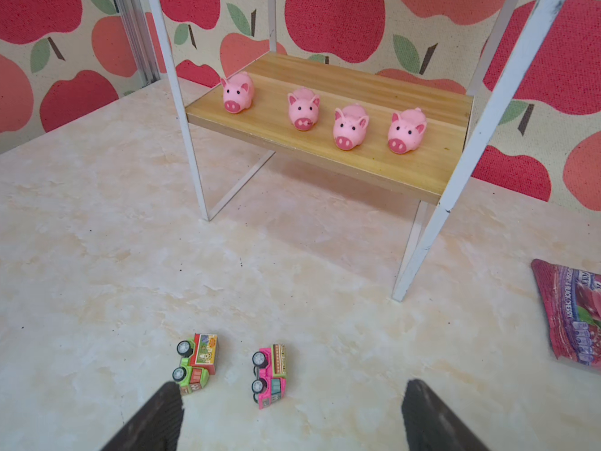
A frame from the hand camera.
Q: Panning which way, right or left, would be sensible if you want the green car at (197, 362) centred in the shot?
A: left
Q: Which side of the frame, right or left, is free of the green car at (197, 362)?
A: right
